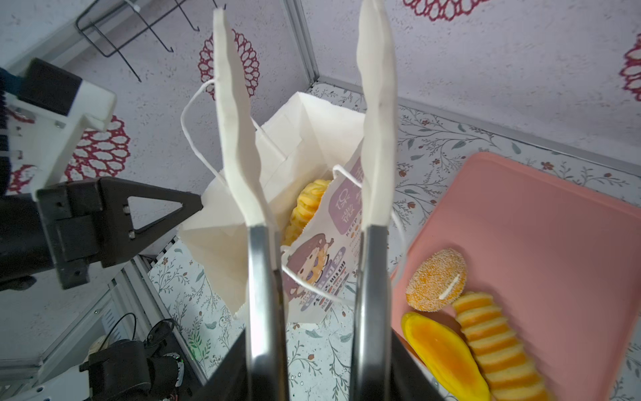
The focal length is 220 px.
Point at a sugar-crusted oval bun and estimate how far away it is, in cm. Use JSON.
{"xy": [439, 277], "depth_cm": 33.6}
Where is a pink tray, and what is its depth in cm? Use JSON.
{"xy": [546, 238], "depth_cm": 36.4}
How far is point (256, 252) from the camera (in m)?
0.068
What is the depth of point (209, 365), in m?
0.417
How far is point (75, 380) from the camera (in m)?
0.290
